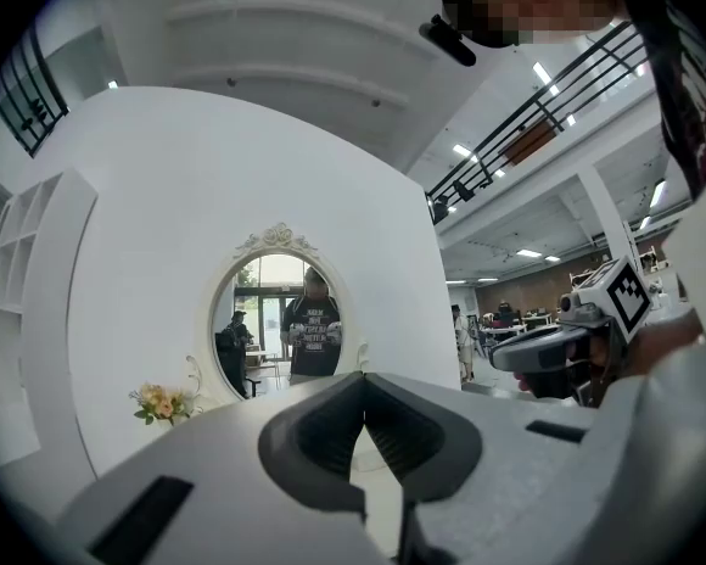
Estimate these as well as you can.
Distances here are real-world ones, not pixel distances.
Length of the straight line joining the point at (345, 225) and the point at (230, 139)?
~732mm
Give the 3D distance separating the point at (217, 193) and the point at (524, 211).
~3443mm
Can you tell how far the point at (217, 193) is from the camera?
~589mm
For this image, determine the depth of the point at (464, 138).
~3693mm
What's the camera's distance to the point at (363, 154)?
~945mm
